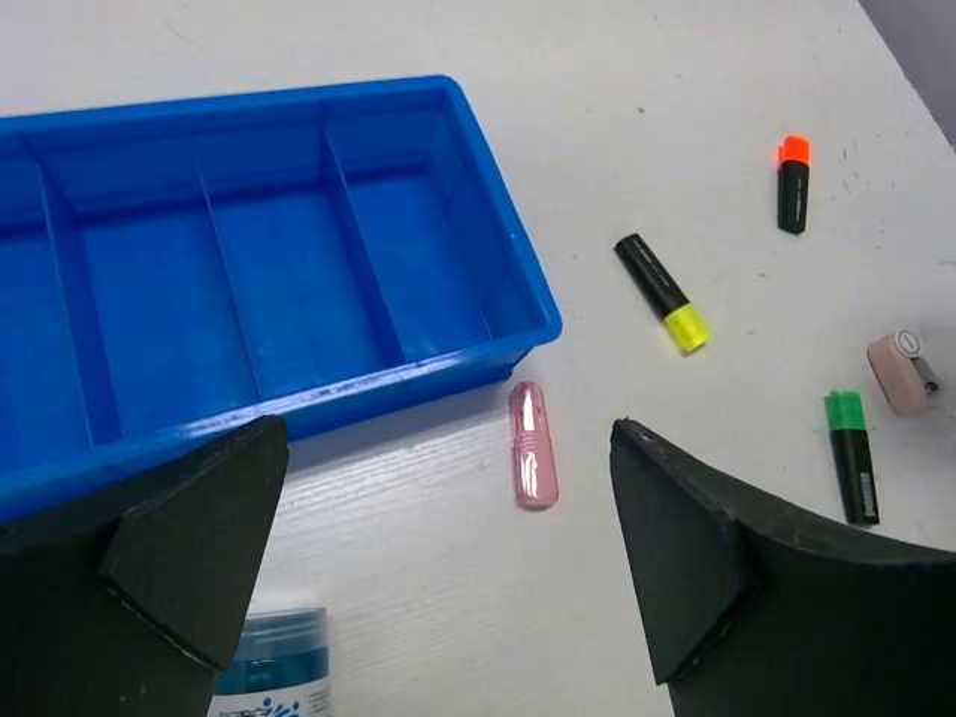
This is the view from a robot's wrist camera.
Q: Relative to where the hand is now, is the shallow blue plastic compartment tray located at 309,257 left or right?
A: left
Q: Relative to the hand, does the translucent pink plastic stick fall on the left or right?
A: right
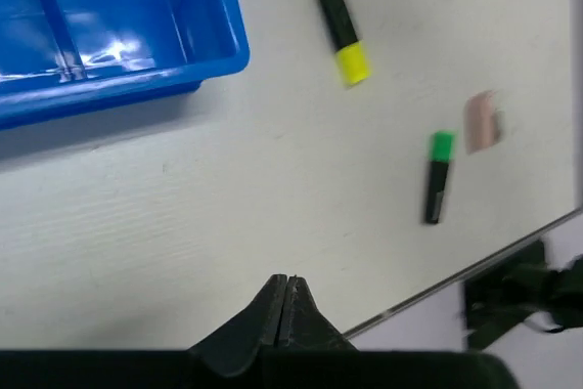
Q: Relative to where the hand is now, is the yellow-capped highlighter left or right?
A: right
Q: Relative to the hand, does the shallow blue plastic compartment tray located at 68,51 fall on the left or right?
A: left
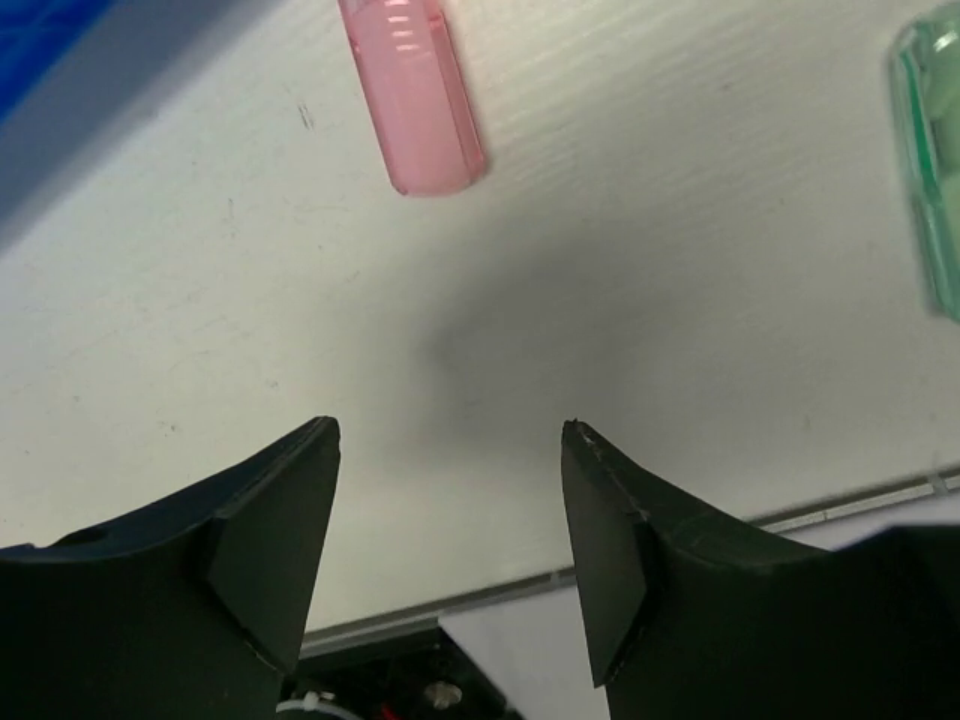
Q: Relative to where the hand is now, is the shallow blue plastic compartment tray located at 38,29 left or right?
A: left
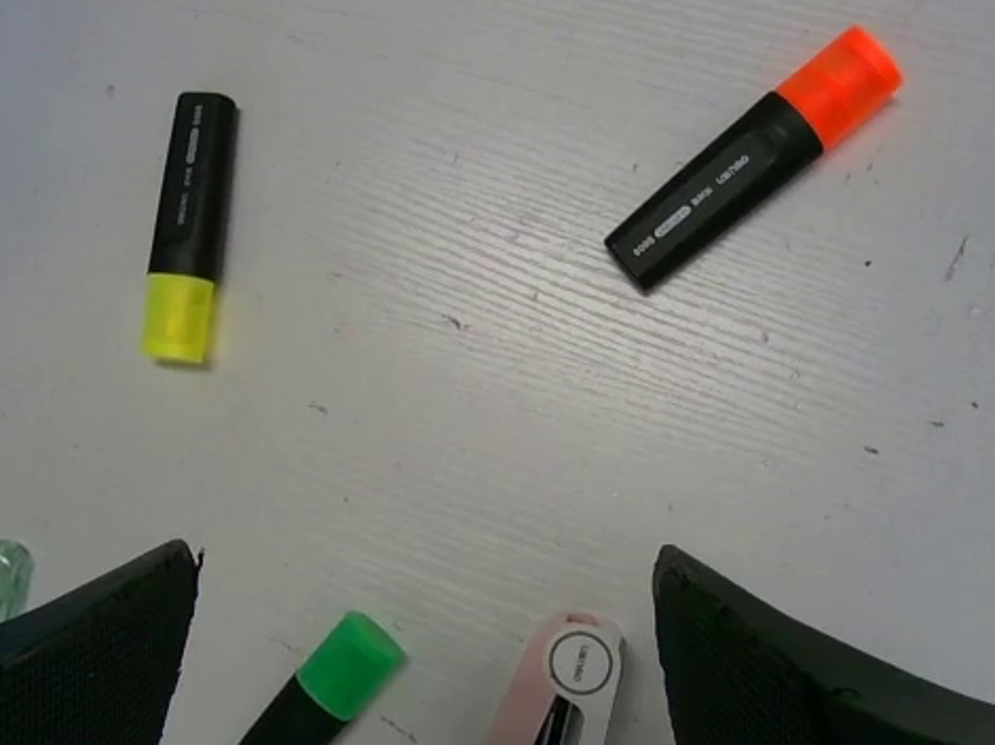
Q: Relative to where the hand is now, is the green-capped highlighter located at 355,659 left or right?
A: left
